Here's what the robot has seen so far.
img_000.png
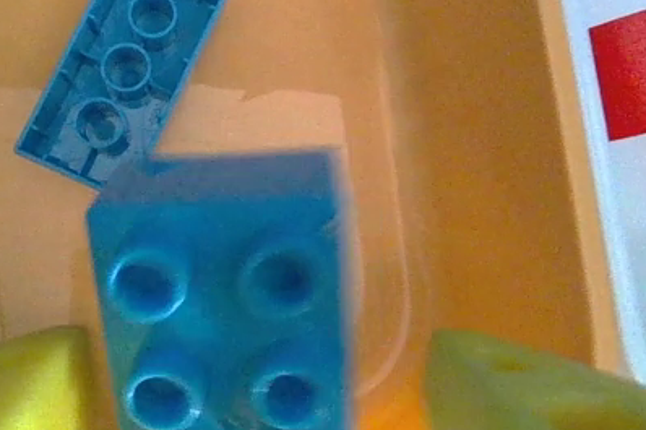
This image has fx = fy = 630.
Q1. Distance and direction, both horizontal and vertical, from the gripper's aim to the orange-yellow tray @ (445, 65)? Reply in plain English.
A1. It needs 53 mm to the right and 6 mm up.

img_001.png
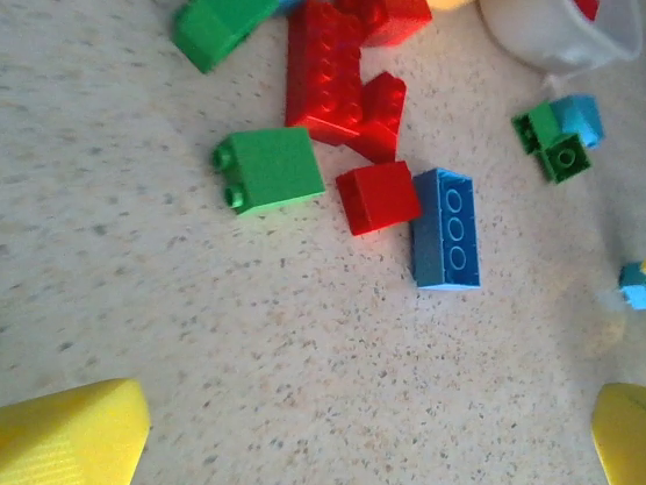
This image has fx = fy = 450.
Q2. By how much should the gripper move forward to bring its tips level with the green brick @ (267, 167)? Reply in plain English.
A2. 113 mm from the fingertips.

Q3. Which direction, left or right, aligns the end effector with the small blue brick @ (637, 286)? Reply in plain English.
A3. Should be right.

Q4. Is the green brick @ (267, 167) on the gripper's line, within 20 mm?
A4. No

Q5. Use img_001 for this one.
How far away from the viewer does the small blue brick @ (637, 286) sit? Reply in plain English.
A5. 408 mm or so.

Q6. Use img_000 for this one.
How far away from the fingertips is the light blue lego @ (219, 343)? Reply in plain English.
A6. Approximately 15 mm.

